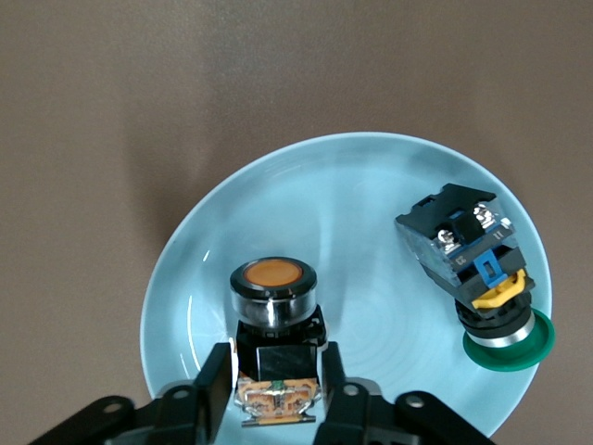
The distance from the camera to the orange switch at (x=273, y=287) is 13.8 cm.
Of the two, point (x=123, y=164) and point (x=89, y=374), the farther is point (x=89, y=374).
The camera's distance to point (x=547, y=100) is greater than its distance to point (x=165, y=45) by 2.0 cm.
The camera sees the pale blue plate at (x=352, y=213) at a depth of 16.0 cm.
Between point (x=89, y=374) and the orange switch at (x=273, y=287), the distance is 10.7 cm.
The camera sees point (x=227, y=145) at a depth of 14.8 cm.
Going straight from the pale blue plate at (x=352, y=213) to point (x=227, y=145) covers 6.1 cm.
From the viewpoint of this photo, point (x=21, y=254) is 15.2 cm away.
